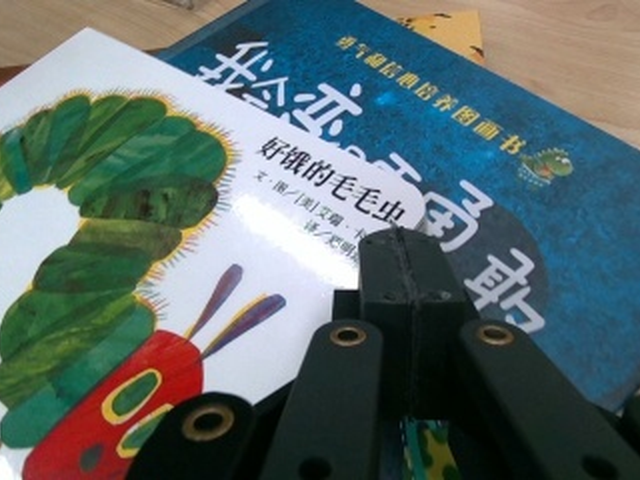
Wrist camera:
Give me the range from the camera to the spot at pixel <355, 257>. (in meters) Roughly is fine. Estimated at 0.10 meters.
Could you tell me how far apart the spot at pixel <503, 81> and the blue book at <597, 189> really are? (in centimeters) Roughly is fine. Around 5 centimeters, point to point.
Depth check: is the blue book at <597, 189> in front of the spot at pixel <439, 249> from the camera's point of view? Nope
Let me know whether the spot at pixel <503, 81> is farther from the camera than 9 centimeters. Yep
